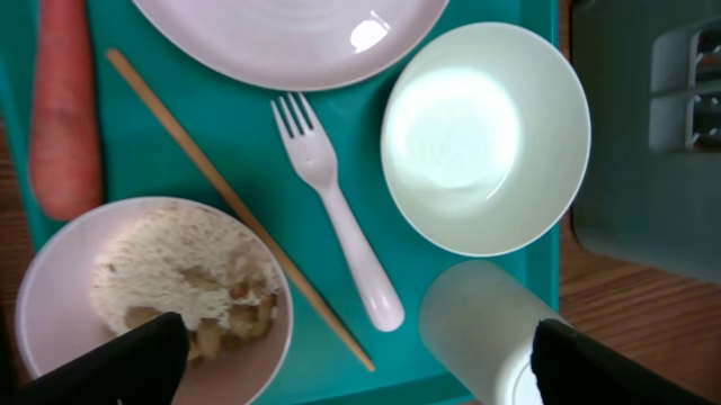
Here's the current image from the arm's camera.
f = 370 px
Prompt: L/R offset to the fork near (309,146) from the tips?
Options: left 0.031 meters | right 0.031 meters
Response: left 0.031 meters

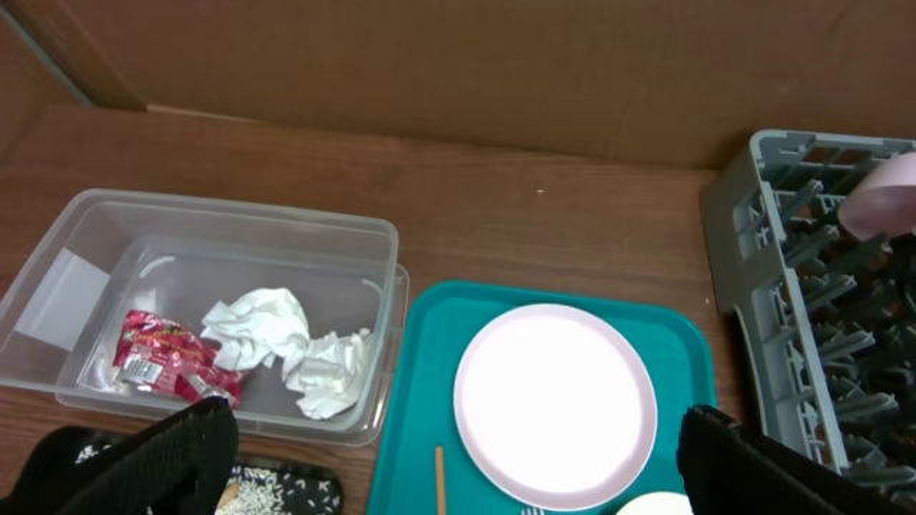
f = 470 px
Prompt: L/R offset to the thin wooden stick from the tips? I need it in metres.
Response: left 0.018 meters

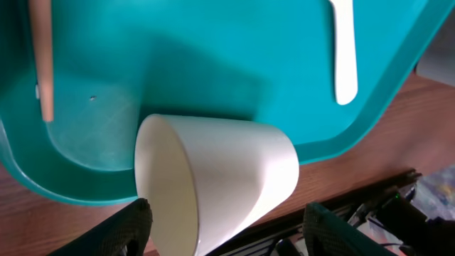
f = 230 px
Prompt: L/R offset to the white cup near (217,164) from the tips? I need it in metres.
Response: left 0.004 meters

